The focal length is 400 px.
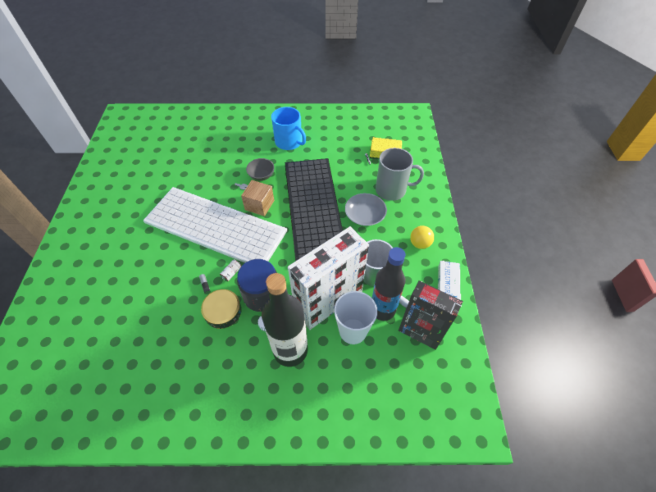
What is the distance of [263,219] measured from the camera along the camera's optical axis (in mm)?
1084

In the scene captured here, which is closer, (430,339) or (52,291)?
(430,339)

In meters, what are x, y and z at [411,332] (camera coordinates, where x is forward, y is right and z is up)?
(0.878, 0.181, -0.188)

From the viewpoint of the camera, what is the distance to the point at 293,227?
3.449 ft

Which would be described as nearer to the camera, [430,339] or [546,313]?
[430,339]

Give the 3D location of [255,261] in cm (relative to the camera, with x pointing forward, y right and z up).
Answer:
(89.3, -16.0, -3.3)

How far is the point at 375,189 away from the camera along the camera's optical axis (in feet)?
3.738

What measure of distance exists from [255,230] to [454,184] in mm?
1718

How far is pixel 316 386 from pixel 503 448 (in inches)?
14.82

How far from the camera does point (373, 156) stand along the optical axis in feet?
3.952

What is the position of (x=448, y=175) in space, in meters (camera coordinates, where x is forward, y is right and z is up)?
(2.483, 0.742, 0.435)

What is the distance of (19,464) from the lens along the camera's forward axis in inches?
29.78

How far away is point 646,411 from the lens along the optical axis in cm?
170.7

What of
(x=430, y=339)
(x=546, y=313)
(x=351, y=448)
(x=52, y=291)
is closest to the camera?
(x=351, y=448)

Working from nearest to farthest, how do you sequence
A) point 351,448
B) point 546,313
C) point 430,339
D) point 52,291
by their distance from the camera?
point 351,448
point 430,339
point 52,291
point 546,313

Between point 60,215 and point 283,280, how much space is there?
809 millimetres

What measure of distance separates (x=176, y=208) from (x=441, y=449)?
2.786 ft

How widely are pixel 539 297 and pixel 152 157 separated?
184.2 centimetres

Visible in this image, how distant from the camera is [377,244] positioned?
93.3 cm

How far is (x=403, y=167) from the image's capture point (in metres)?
1.116

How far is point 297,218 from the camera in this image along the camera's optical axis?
1.068m

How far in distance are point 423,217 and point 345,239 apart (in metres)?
0.366
